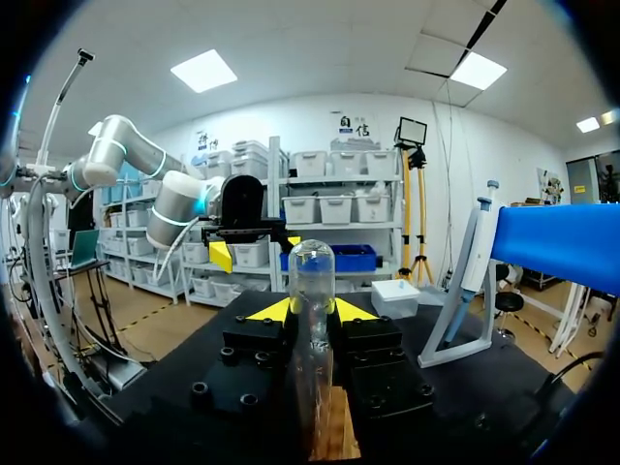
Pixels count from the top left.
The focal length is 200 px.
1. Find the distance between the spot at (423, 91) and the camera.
Approximately 194.8 cm.
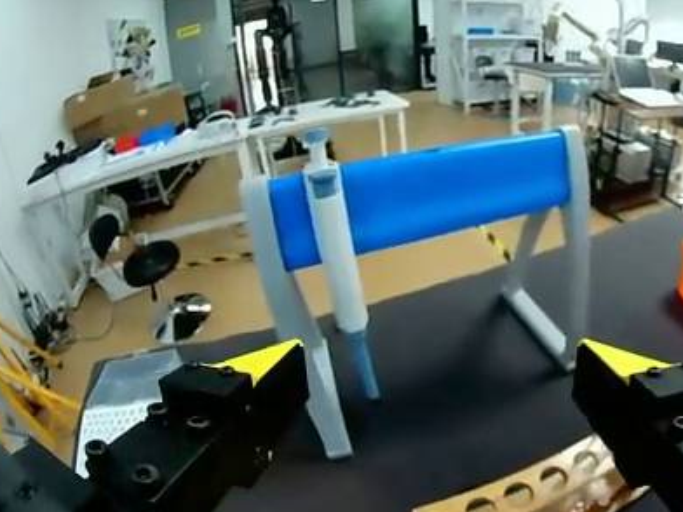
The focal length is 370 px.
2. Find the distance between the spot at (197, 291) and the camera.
Approximately 197.8 cm.
